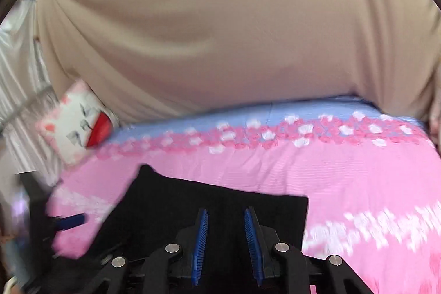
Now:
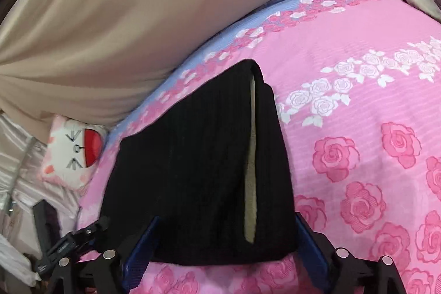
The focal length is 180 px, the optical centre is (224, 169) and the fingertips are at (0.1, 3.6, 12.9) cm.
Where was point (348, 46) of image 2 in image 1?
[373, 194]
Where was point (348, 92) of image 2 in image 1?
[354, 246]
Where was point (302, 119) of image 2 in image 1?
[316, 252]
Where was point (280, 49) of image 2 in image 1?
[321, 168]
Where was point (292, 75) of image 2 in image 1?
[323, 207]
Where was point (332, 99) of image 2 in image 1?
[341, 246]
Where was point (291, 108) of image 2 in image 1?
[311, 240]
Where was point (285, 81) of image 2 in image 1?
[316, 210]
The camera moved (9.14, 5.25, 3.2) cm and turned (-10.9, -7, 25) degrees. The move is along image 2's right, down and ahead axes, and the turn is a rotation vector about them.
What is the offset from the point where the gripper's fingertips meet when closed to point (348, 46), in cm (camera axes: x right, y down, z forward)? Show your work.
Same point in image 1: (373, 194)
Lens distortion: too large to triangulate
Depth ≈ 14.2 cm
Right of the camera ≈ 15.4 cm
Down from the camera ≈ -15.4 cm
Offset = (right, down, depth) - fingertips = (15.4, -15.4, 14.2) - (0.1, 3.6, 12.9) = (15.3, -19.0, 1.3) cm
Would closing now pinch that exact spot? no
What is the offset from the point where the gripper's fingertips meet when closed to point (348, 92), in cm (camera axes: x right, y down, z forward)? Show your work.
Same point in image 1: (354, 246)
Lens distortion: too large to triangulate
Depth ≈ 12.4 cm
Right of the camera ≈ 11.3 cm
Down from the camera ≈ -7.0 cm
Offset = (right, down, depth) - fingertips = (11.3, -7.0, 12.4) - (0.1, 3.6, 12.9) = (11.2, -10.6, -0.5) cm
Would closing now pinch that exact spot? no
